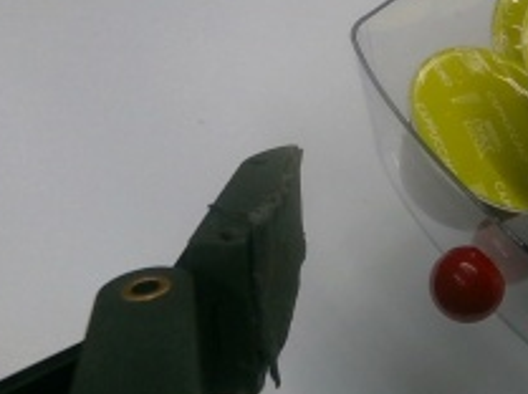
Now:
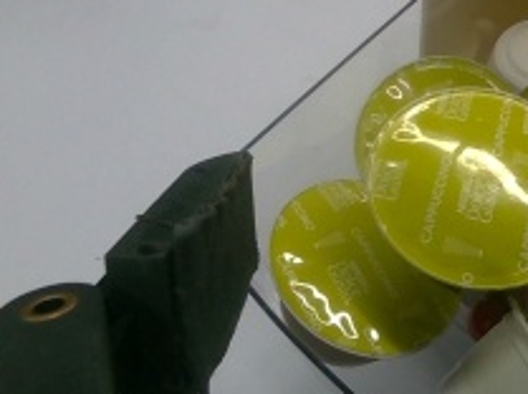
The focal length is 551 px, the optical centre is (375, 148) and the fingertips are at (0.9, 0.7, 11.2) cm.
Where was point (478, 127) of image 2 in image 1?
out of view
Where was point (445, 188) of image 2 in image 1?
out of view
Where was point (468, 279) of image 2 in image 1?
out of view
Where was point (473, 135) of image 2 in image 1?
out of view
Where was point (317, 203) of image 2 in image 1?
[454, 63]
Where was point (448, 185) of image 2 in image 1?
out of view
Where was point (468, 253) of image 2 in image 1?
out of view
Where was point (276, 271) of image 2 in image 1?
[415, 116]
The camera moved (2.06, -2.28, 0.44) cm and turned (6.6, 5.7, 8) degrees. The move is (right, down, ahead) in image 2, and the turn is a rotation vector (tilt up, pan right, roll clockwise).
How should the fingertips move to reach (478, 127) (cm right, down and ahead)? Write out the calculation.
Match in image 1: out of view, so can't triangulate
Estimated depth ≈ 13.1 cm
Right of the camera = (x - centre x) × depth / focal length = (478 - 375) × 13.1 / 551 = 2.4 cm
Down from the camera = (y - centre y) × depth / focal length = (127 - 148) × 13.1 / 551 = -0.5 cm
From the fingertips = (right, down, depth) - fingertips = (2.4, -0.5, 13.1) - (0.9, 0.7, 11.2) = (1.5, -1.2, 1.9) cm
Between the fingers? no
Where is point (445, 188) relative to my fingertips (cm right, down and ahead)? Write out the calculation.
Match in image 1: out of view, so can't triangulate
Estimated depth ≈ 12.4 cm
Right of the camera = (x - centre x) × depth / focal length = (445 - 375) × 12.4 / 551 = 1.6 cm
Down from the camera = (y - centre y) × depth / focal length = (188 - 148) × 12.4 / 551 = 0.9 cm
From the fingertips = (right, down, depth) - fingertips = (1.6, 0.9, 12.4) - (0.9, 0.7, 11.2) = (0.7, 0.2, 1.2) cm
Between the fingers? maybe
